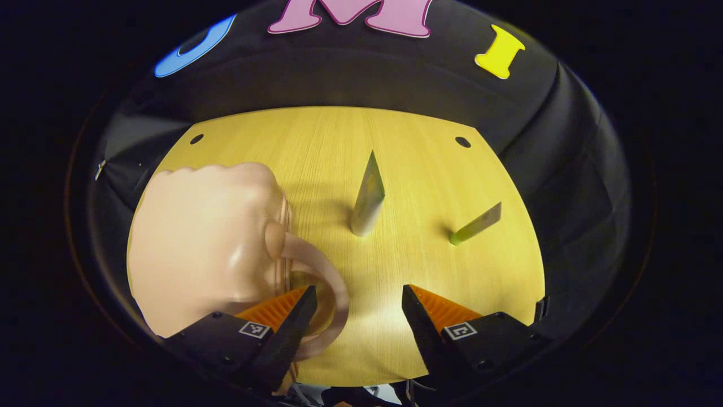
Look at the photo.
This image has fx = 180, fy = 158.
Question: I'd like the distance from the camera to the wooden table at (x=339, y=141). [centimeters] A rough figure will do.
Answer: 40 centimeters

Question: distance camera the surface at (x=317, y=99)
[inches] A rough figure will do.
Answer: 18 inches

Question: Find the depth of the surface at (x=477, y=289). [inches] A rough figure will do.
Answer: 10 inches

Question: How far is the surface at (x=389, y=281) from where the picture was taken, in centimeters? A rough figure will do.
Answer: 25 centimeters

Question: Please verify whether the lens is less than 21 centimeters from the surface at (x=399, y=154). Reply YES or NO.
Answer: NO

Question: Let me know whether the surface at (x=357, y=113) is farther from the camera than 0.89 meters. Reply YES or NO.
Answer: NO

